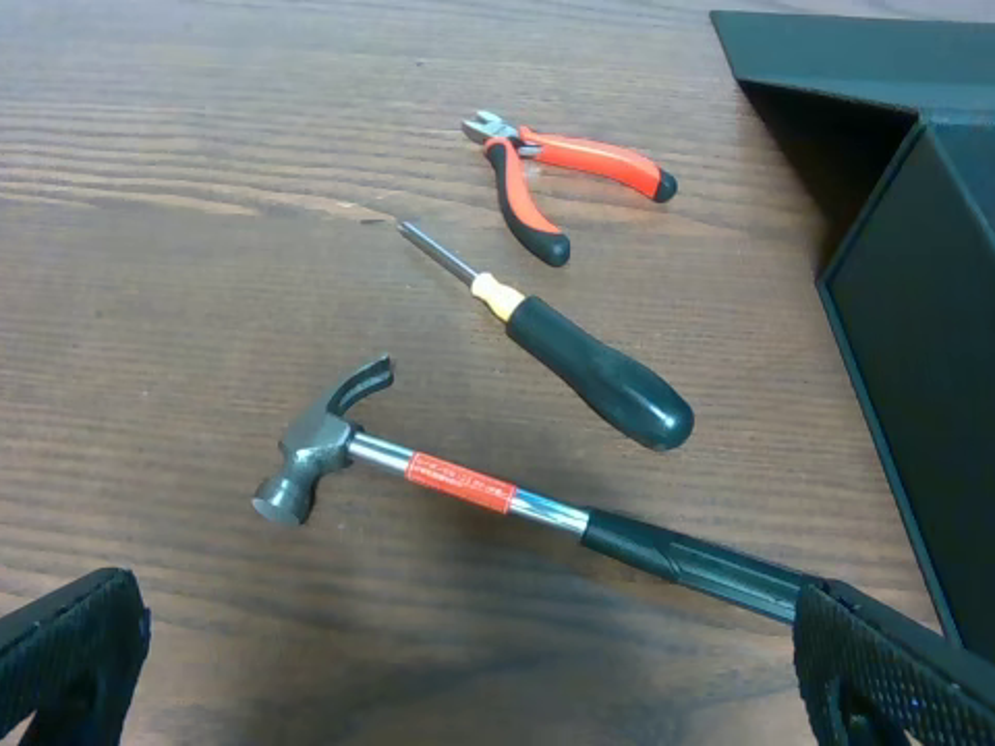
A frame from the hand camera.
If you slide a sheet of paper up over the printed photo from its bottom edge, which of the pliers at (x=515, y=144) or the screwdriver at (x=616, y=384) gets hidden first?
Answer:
the screwdriver
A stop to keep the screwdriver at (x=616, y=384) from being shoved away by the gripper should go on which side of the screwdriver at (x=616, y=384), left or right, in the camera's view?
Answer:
right
